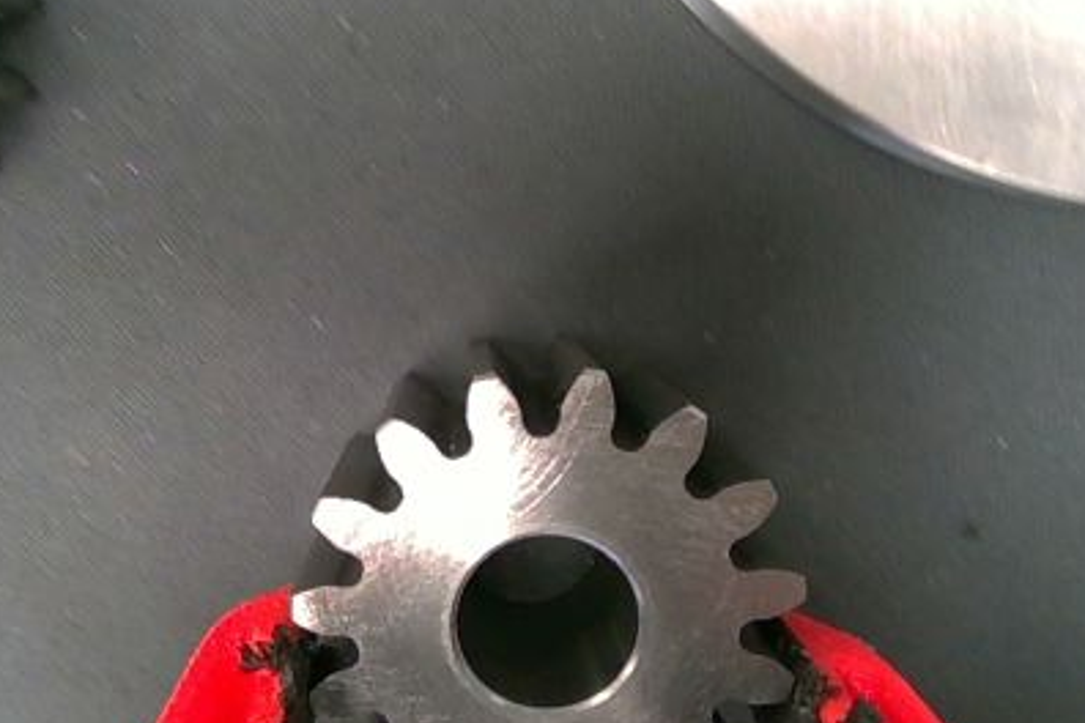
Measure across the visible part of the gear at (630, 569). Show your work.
Actual size ≈ 3.8 cm
Edges: (367, 713), (774, 492)
Apparent size = √((774 − 367)² + (713 − 492)²) = 463 px
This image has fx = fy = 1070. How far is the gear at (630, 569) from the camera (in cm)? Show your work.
Distance = focal length × actual size ÷ apparent size = 1070 × 3.8 ÷ 463 = 8.8 cm
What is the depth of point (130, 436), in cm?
11.0
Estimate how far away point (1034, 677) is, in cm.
11.1
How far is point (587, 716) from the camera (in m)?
0.087
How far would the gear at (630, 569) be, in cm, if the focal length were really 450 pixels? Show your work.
Distance = focal length × actual size ÷ apparent size = 450 × 3.8 ÷ 463 = 3.7 cm
